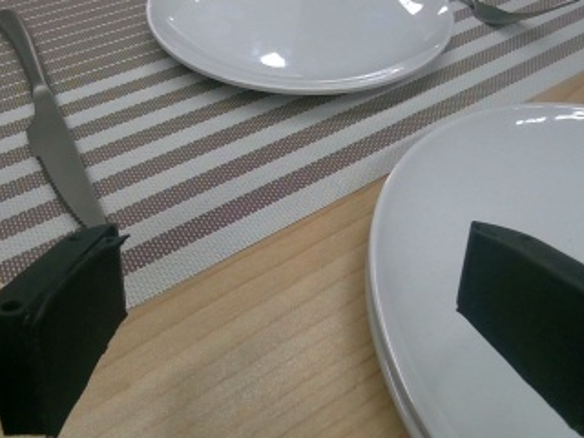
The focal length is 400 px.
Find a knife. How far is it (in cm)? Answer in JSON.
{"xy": [53, 146], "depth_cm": 20.1}
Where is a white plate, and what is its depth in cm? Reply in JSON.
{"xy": [278, 46], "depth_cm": 25.5}
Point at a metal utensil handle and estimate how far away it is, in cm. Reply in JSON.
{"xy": [33, 70], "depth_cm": 23.7}
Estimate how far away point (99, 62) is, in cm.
25.1
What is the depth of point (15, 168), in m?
0.198
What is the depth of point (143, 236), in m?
0.175
